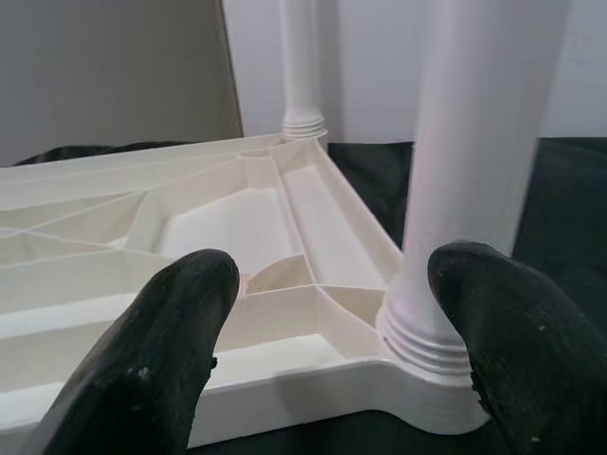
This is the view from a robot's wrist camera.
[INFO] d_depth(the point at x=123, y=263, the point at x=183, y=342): 16 centimeters
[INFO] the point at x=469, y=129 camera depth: 11 centimeters
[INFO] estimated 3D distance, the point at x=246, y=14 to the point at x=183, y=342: 48 centimeters
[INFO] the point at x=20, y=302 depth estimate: 22 centimeters
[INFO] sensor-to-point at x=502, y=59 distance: 11 centimeters
